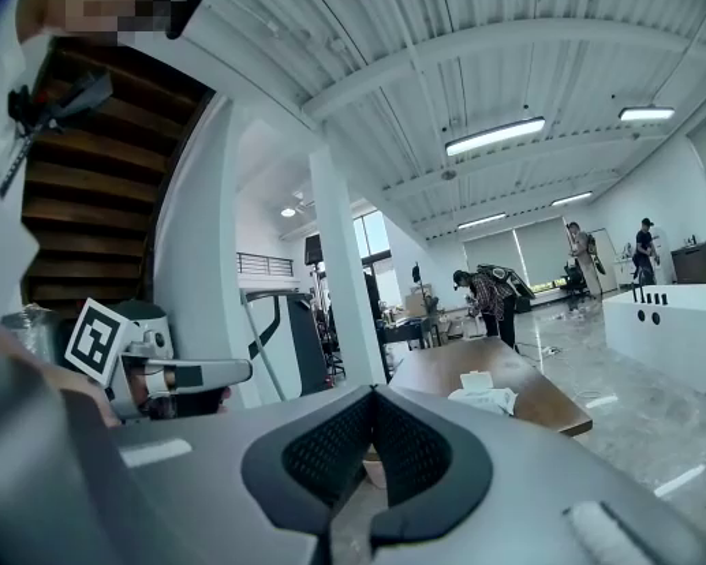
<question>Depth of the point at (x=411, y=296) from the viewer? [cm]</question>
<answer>Close to 586.1 cm.</answer>
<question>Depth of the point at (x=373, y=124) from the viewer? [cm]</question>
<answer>Close to 189.1 cm.</answer>
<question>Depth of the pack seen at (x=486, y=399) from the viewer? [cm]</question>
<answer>Close to 42.9 cm.</answer>
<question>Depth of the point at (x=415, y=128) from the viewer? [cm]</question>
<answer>Close to 195.3 cm.</answer>
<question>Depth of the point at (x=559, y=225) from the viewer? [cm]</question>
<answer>Close to 328.7 cm.</answer>
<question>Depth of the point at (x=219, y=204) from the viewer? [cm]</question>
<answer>Close to 97.9 cm.</answer>
